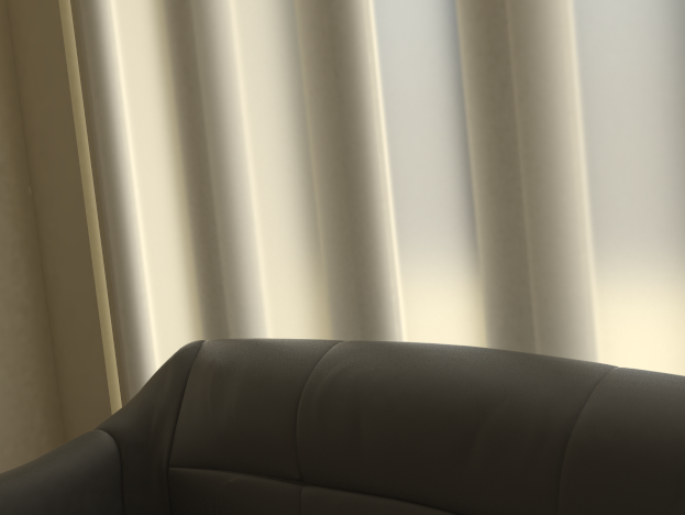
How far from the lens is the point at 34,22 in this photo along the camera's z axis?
3533 millimetres

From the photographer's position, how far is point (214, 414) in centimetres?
256

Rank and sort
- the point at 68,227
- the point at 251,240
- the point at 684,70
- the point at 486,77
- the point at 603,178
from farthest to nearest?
the point at 68,227 → the point at 251,240 → the point at 486,77 → the point at 603,178 → the point at 684,70

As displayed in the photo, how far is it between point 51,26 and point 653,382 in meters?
2.51

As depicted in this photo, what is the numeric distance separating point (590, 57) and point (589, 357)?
68 cm

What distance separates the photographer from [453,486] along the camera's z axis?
2055mm

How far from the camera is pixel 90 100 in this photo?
11.0ft

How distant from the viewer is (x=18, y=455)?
3.72 metres

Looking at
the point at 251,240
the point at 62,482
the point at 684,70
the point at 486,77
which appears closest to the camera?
the point at 684,70

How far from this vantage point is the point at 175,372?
281 centimetres

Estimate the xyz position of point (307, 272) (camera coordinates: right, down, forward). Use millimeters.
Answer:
(-102, 42, 2816)

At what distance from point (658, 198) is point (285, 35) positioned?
115cm

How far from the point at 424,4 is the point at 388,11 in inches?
4.5

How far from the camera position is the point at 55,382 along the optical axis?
3.84 meters

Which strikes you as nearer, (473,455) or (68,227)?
(473,455)

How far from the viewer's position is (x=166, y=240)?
321 centimetres

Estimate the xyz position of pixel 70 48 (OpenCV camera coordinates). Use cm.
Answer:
(-98, -75, 346)

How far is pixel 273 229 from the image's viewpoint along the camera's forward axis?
288 cm

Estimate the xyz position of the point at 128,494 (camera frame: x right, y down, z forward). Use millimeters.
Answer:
(-592, 652, 2700)

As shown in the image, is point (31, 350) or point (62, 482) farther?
point (31, 350)

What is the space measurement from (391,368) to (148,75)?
1419 mm

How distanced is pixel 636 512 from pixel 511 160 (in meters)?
0.87

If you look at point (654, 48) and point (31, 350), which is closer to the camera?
point (654, 48)
